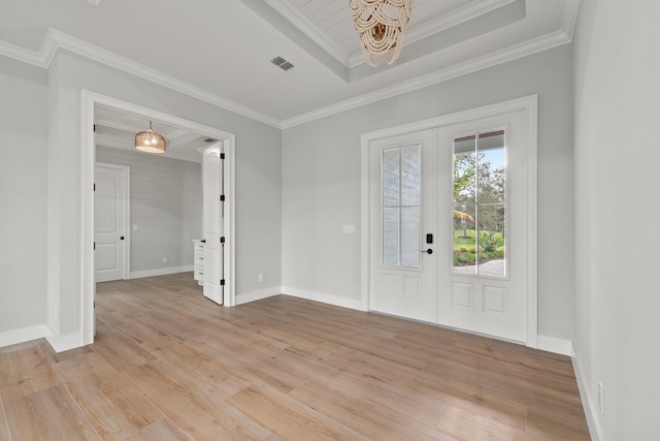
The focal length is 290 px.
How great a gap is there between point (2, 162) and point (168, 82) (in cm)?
183

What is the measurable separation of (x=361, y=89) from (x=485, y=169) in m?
1.87

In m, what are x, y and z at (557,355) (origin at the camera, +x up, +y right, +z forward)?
(-1.24, 2.08, 2.62)

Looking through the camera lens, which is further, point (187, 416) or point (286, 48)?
point (286, 48)

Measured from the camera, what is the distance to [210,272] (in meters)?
4.56

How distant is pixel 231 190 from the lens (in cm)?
423

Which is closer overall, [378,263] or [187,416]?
[187,416]

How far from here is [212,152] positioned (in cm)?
450

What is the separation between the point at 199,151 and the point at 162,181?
1.18 m

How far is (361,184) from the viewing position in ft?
13.2

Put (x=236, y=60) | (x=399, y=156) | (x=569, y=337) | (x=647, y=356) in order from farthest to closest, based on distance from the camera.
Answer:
(x=399, y=156) > (x=236, y=60) > (x=569, y=337) > (x=647, y=356)

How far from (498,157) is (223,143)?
3.63 meters

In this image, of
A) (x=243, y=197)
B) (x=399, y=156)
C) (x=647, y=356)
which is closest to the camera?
(x=647, y=356)

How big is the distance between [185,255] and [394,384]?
269 inches

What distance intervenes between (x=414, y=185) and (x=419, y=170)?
19 centimetres

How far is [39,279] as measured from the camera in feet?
10.1

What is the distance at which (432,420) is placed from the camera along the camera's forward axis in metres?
1.78

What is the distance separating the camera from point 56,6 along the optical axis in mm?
2387

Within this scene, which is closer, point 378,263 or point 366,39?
point 366,39

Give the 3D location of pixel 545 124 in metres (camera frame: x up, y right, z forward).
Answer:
(0.92, 2.06, 2.74)

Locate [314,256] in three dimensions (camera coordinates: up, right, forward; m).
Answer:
(-0.58, -0.26, 4.58)

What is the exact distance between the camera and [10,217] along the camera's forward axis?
2.91 meters

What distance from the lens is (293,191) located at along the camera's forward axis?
4.87 meters
